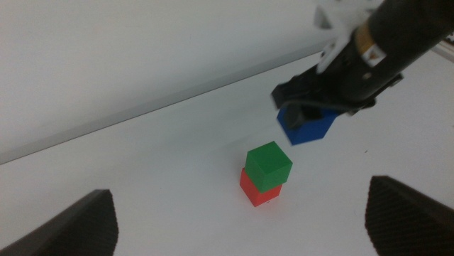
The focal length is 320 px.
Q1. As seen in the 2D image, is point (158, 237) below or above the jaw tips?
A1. Below

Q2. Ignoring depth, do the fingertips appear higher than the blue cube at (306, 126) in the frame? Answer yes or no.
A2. No

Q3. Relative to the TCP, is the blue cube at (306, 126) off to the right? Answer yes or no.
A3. Yes

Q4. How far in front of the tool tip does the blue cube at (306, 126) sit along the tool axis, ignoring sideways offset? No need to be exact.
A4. Around 24cm

